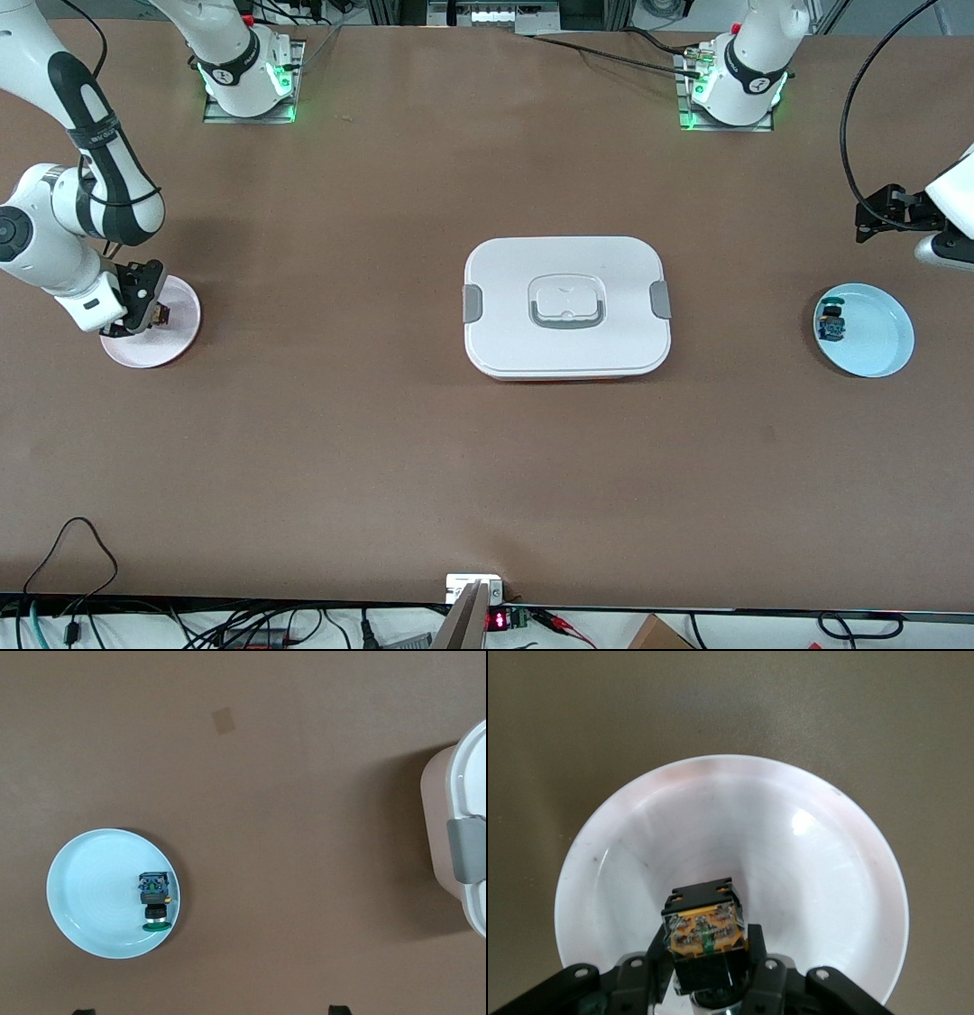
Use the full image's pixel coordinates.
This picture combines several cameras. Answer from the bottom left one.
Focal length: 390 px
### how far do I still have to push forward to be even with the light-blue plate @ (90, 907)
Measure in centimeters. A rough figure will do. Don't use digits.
Thirty-nine centimetres.

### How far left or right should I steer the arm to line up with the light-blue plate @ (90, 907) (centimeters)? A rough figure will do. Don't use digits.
Left by twenty centimetres.

